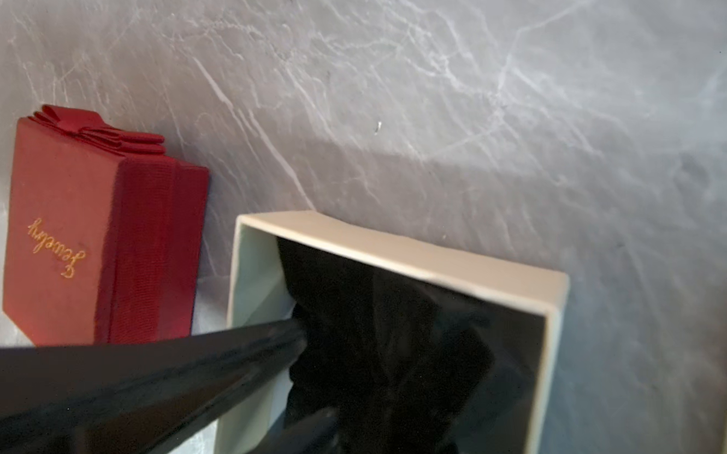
| camera-to-spot at (x=494, y=118) distance | 9.8 centimetres. |
| closer: the spot at (x=257, y=60) or the spot at (x=468, y=452) | The spot at (x=468, y=452). |
| camera range to the spot at (x=120, y=15) | 19.0 centimetres. |
| front-most of the spot at (x=694, y=314), the spot at (x=297, y=175) | The spot at (x=694, y=314). |
| distance camera to the spot at (x=370, y=97) | 11.8 centimetres. |
| the spot at (x=120, y=15) distance from the spot at (x=297, y=175) | 13.6 centimetres. |
